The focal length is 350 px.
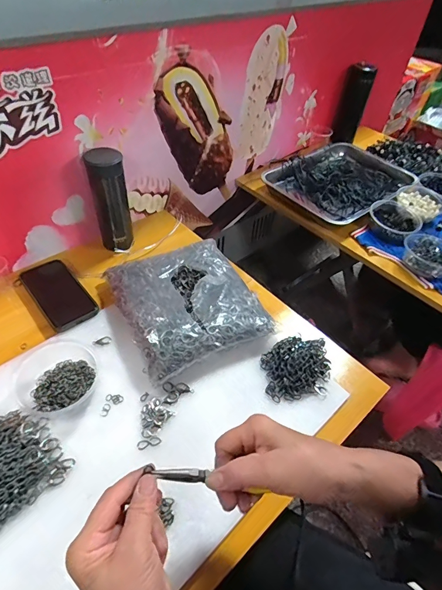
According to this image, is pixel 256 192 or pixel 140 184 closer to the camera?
pixel 140 184

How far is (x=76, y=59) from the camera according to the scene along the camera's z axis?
55.6 cm

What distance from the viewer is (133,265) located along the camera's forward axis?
64.5 cm

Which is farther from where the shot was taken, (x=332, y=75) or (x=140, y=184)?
(x=332, y=75)

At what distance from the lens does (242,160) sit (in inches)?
36.33

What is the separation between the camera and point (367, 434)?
96.7 centimetres

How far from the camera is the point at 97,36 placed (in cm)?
55.6

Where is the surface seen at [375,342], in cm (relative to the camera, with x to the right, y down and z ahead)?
(46.9, 14.3, 106.8)

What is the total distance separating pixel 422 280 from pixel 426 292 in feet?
0.095

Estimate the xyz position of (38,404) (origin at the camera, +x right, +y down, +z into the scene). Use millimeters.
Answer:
(-253, 151, 487)

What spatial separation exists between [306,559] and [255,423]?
24.1 cm

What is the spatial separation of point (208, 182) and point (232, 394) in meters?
0.576

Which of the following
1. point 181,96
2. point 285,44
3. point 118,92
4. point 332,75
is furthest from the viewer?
point 332,75

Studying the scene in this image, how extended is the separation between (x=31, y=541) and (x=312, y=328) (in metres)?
0.490

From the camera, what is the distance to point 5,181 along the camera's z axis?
25.63 inches

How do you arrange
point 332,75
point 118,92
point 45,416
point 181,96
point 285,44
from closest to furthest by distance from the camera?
point 45,416
point 118,92
point 181,96
point 285,44
point 332,75

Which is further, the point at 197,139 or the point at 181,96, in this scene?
the point at 197,139

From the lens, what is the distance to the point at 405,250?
2.379 ft

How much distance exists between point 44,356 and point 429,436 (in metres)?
0.982

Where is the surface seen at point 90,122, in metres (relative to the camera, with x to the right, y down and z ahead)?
(-0.229, -0.302, 0.619)

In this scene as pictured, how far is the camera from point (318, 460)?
309mm

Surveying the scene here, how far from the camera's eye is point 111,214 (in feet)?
2.278

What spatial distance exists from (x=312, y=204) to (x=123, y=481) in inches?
28.86
